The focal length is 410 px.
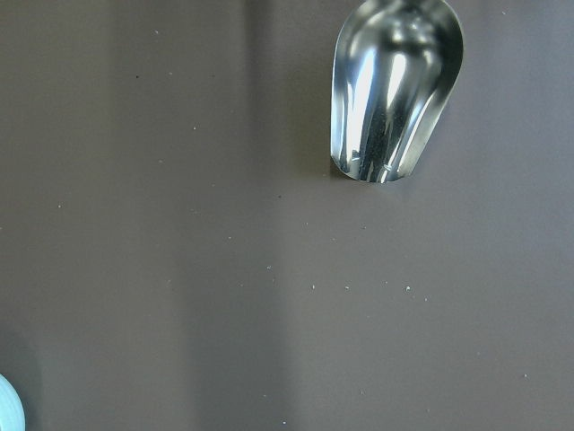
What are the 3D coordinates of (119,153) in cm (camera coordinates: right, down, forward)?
(-15.1, -5.5, 37.3)

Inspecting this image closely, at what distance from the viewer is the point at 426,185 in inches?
13.91

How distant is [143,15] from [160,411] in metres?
0.355

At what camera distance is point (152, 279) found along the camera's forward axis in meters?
0.371

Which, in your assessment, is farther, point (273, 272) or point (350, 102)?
point (273, 272)

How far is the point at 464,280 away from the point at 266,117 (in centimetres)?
22.0

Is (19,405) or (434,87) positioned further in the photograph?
(19,405)

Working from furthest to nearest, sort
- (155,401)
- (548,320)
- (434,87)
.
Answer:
(155,401) → (548,320) → (434,87)

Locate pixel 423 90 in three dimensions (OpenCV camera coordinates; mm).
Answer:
(107, -98, 328)

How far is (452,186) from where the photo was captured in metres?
0.352

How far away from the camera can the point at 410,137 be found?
332 mm

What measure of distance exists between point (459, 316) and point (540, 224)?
0.336 feet

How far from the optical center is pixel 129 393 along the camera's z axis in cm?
37.3

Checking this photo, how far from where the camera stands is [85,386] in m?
0.376

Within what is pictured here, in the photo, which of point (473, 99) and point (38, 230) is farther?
point (38, 230)

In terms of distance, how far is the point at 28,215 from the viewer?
0.379 metres

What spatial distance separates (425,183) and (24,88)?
37.1cm

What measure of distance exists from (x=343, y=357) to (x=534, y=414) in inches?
6.58

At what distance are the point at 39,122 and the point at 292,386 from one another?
33.0 centimetres

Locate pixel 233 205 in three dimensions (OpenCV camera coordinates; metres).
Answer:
(-0.048, -0.008, 0.366)

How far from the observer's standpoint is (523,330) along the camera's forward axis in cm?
34.8

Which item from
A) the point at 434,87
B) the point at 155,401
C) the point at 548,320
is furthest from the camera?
the point at 155,401

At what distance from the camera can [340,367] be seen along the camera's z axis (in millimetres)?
360
